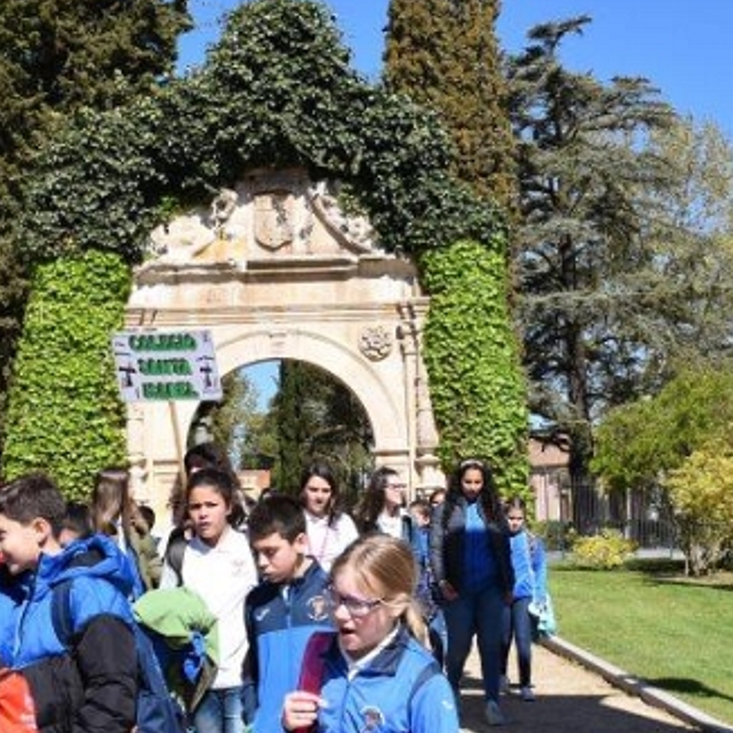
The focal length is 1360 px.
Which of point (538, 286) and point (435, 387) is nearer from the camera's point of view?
point (435, 387)

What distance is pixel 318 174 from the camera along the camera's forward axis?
2106 cm

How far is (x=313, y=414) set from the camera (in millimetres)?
42358

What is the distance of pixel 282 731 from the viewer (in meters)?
3.94

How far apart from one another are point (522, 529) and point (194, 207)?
37.0 feet

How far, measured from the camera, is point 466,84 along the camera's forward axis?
95.1 ft

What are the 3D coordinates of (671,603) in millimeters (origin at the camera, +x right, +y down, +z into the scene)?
(4251, 3312, 18954)

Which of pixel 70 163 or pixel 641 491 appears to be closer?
pixel 70 163

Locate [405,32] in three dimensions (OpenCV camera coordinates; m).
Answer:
(0.84, -7.19, 29.45)

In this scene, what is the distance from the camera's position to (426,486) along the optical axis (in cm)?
2034

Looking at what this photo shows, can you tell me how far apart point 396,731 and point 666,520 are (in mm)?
28014

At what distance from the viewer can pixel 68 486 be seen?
1997 cm

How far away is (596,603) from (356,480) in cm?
2272

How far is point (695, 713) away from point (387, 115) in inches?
517

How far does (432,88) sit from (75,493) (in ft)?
43.2

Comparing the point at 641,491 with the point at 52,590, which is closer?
the point at 52,590

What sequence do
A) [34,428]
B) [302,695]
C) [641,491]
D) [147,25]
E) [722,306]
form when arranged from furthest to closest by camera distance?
1. [722,306]
2. [641,491]
3. [147,25]
4. [34,428]
5. [302,695]

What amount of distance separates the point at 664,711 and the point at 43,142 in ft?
51.3

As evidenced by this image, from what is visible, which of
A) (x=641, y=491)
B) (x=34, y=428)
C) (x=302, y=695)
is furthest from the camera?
(x=641, y=491)

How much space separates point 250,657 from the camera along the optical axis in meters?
5.16

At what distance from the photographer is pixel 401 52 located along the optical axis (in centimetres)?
2945

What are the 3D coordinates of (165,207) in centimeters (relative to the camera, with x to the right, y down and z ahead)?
(-311, -245, 2097)

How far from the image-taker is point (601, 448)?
1076 inches
